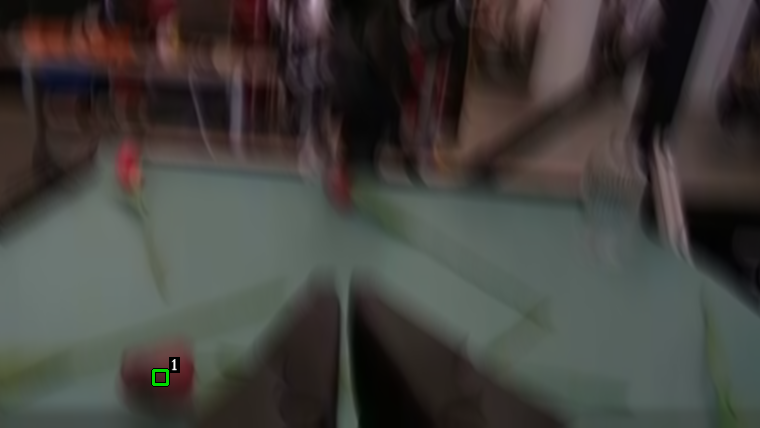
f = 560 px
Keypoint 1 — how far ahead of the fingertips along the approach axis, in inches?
7.1 in
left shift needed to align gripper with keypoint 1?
yep
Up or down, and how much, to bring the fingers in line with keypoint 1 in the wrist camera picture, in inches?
5.8 in down
